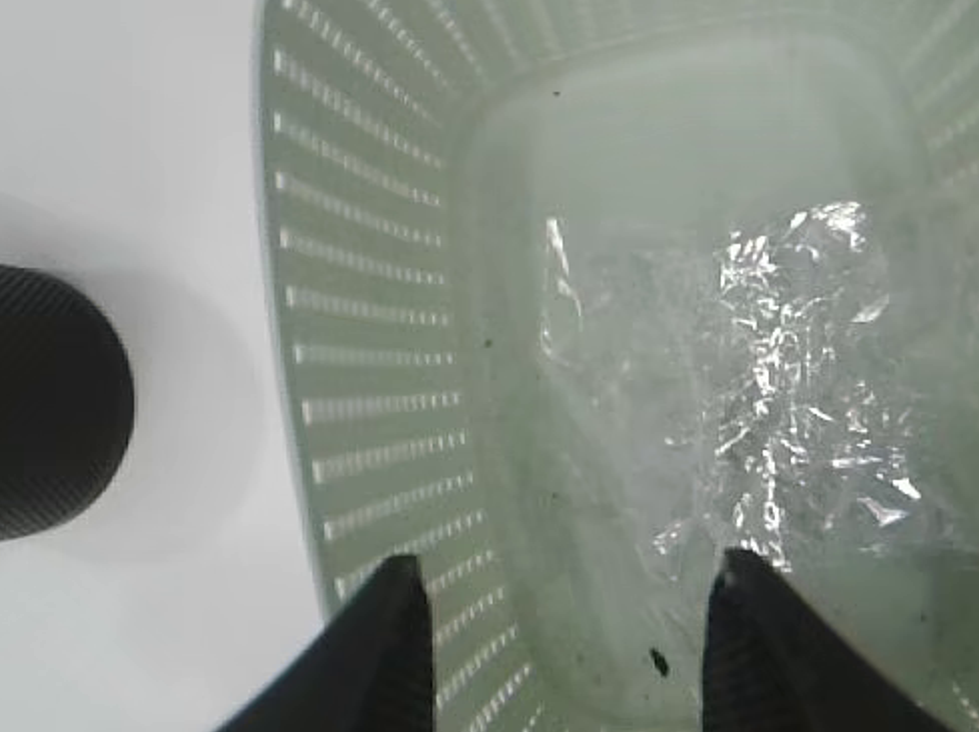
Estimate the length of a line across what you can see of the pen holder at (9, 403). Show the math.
Physical span: about 7.2 cm
Opposite edges: (32, 271), (32, 535)
Span in pixels = 535 - 271 = 264 px
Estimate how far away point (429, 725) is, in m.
0.112
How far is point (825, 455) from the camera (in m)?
0.250
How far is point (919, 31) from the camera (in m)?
0.224
